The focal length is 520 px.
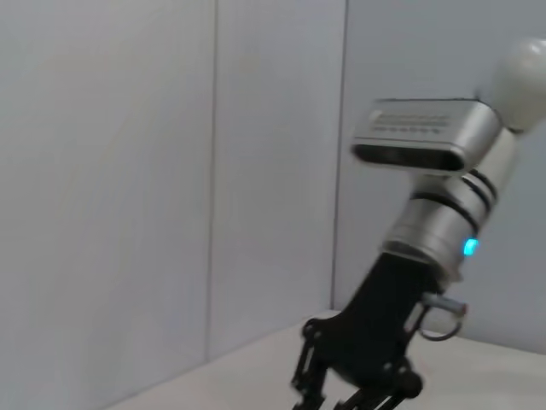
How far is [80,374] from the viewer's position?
1.834 ft

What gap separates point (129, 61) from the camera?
57.7 centimetres

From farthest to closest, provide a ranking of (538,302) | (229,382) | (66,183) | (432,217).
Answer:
1. (538,302)
2. (229,382)
3. (66,183)
4. (432,217)

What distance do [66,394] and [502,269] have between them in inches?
28.66

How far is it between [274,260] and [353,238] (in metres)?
0.23

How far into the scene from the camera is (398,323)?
1.287 feet

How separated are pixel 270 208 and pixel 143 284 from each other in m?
0.29

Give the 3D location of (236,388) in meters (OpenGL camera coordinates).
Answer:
(-0.039, -0.229, -0.662)

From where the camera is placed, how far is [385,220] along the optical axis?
39.87 inches

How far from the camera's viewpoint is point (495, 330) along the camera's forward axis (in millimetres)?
927

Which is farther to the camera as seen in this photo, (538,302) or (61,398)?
(538,302)

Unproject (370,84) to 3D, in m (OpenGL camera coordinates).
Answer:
(0.201, 0.238, -1.015)

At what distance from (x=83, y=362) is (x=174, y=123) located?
0.29m

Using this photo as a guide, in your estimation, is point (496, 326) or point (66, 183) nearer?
point (66, 183)

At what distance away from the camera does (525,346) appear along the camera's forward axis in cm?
90.4

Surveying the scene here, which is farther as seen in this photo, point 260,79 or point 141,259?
point 260,79

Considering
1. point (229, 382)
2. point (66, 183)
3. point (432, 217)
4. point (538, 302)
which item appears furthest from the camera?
point (538, 302)

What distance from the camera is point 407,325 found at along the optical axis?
0.39 m

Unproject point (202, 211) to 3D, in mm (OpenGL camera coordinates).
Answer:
(-88, -6, -709)

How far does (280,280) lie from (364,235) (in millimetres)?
226

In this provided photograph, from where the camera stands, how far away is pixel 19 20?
46.4cm

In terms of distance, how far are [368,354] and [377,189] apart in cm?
66.0

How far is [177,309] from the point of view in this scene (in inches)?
26.88
